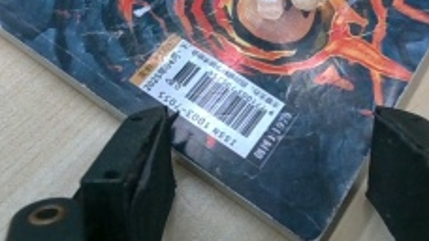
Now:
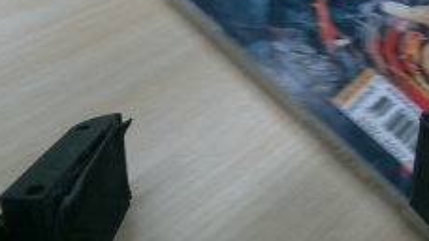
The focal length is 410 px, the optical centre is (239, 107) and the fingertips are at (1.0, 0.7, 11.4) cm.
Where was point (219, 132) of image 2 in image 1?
[9, 136]
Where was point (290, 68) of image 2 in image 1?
[82, 53]
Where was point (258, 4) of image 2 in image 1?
out of view
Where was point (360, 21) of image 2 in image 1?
out of view
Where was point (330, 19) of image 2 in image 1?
out of view
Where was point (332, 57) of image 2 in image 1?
[130, 30]
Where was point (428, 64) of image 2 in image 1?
[243, 15]
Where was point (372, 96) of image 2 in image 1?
[174, 65]
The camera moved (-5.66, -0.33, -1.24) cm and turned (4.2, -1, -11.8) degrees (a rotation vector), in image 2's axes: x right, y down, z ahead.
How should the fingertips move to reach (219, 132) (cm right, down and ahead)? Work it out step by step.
In image 1: (9, 136)
Lens distortion: small
With the camera's turn undone = (9, 136) rotated by (-4.2, 1, 11.8) degrees = (13, 119)
Parallax in x = 13 - 219 = -206 px
Pixels from centre = 13 - 239 = -226 px
Depth = (focal length * move right - pixels from centre * move ahead) / parallax = (410 * (-5.66) - (-226) * (-1.24)) / (-206) = (-2320.6 - 280.24) / (-206) = -2600.84 / (-206) = 12.6 cm
Right of the camera = (x - centre x) * depth / focal length = (219 - 239) * 12.6 / 410 = -0.6 cm
Down from the camera = (y - centre y) * depth / focal length = (132 - 107) * 12.6 / 410 = 0.8 cm
From the fingertips = (right, down, depth) - fingertips = (-0.6, 0.8, 12.6) - (1.0, 0.7, 11.4) = (-1.6, 0.1, 1.2) cm
Would closing now pinch that exact spot? maybe
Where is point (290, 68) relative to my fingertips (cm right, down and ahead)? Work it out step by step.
In image 1: (82, 53)
Lens distortion: small
With the camera's turn undone = (82, 53) rotated by (-4.2, 1, 11.8) degrees = (103, 54)
Parallax in x = 103 - 290 = -187 px
Pixels from centre = 103 - 239 = -136 px
Depth = (focal length * move right - pixels from centre * move ahead) / parallax = (410 * (-5.66) - (-136) * (-1.24)) / (-187) = (-2320.6 - 168.64) / (-187) = -2489.24 / (-187) = 13.3 cm
Right of the camera = (x - centre x) * depth / focal length = (290 - 239) * 13.3 / 410 = 1.7 cm
Down from the camera = (y - centre y) * depth / focal length = (68 - 107) * 13.3 / 410 = -1.3 cm
From the fingertips = (right, down, depth) - fingertips = (1.7, -1.3, 13.3) - (1.0, 0.7, 11.4) = (0.7, -2.0, 1.9) cm
Would closing now pinch that exact spot? no
